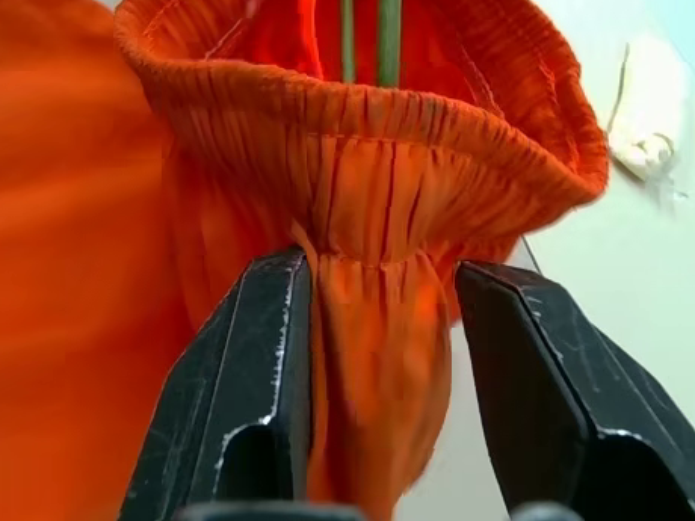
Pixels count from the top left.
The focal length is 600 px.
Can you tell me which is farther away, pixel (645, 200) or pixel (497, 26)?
Pixel (645, 200)
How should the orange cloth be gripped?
Pinch the gathered fabric gently so it doesn't snag or tear.
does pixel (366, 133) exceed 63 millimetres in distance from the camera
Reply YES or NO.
YES
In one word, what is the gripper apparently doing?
Grasping
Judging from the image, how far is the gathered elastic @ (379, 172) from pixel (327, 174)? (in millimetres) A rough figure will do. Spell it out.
Eight millimetres
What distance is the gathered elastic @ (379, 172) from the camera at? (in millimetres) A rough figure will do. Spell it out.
Ninety-four millimetres
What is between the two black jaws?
gathered orange fabric
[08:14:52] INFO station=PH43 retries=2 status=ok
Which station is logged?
The logged station is PH43.
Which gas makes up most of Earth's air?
nitrogen
